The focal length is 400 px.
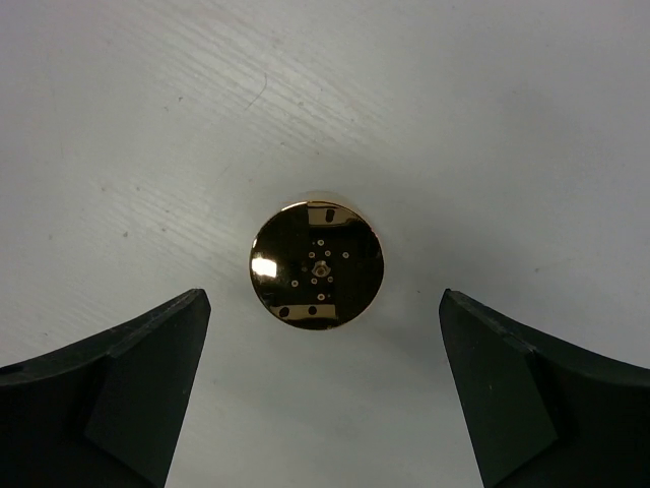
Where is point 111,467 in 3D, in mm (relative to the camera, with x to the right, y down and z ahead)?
(-44, 47, 84)

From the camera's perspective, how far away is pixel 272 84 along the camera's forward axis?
190mm

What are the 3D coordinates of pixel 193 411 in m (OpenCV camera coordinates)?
(-0.072, 0.095, 0.223)

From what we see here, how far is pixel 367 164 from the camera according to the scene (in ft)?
0.648

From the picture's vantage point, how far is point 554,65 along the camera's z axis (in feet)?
0.621

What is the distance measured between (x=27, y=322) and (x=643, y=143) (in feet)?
1.086

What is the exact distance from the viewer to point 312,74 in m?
0.190

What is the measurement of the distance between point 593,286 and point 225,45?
223mm

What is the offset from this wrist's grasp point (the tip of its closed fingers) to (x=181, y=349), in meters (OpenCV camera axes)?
(-0.043, 0.012, -0.026)

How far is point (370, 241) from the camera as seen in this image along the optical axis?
196mm

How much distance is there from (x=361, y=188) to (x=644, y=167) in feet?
0.468

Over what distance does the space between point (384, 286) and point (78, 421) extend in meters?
0.158

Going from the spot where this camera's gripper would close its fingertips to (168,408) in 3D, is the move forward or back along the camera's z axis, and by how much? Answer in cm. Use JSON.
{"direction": "back", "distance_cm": 3.7}

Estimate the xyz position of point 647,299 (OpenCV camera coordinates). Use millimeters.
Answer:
(175, 30, 212)

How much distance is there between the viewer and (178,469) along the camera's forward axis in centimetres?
23.0

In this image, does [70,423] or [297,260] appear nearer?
[70,423]

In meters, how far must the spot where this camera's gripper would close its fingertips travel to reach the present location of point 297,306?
0.054

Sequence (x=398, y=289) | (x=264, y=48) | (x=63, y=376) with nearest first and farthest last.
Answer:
(x=63, y=376) < (x=264, y=48) < (x=398, y=289)

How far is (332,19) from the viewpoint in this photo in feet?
0.607

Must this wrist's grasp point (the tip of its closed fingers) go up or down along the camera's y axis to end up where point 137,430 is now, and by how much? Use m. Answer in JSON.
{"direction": "down", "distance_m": 0.024}

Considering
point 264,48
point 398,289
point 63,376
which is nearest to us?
point 63,376

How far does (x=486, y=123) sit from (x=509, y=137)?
1.3 cm

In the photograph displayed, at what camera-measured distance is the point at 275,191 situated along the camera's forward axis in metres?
0.200

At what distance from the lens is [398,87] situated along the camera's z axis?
191 mm

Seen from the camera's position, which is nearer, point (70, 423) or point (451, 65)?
point (70, 423)

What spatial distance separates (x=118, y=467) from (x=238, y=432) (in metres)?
0.151

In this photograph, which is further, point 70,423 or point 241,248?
point 241,248
